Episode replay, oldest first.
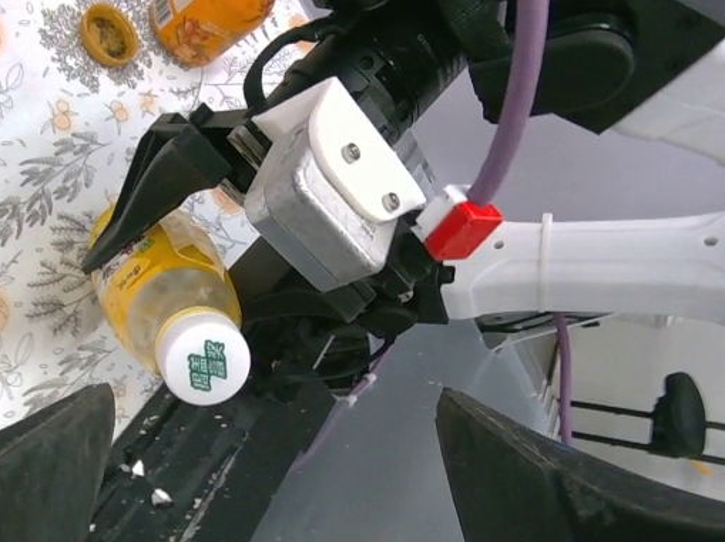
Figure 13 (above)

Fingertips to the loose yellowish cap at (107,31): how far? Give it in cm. The gap is 36.4 cm.
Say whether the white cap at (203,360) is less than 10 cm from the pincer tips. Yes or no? yes
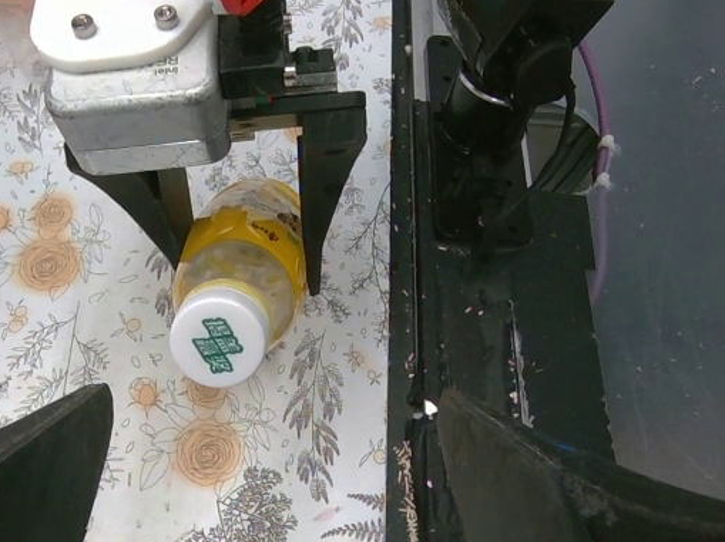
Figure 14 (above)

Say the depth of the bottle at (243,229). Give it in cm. That's 22.0 cm.
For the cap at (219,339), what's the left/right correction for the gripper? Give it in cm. Should be 1.7 cm left.
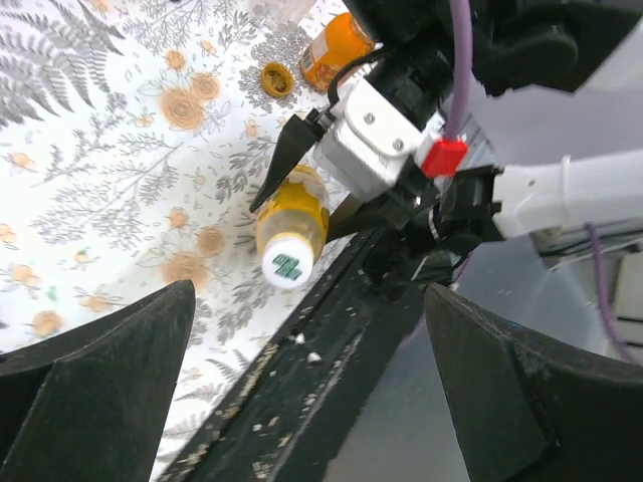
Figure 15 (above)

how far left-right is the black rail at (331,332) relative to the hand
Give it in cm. Roughly 2.1 cm right.
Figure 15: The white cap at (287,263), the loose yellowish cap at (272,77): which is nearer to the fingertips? The white cap is nearer.
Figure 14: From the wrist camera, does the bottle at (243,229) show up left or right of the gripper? left
